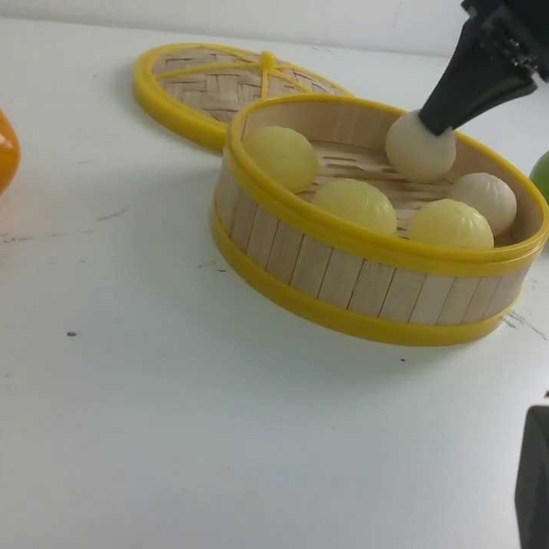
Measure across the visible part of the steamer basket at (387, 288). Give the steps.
Real size: about 20.0 cm
Opposite edges: (222, 162), (522, 282)
Size in the image = sqrt((522 - 222)^2 + (282 - 162)^2) = 323 px
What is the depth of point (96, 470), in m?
0.282
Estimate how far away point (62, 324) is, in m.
0.343
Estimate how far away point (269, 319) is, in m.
0.391
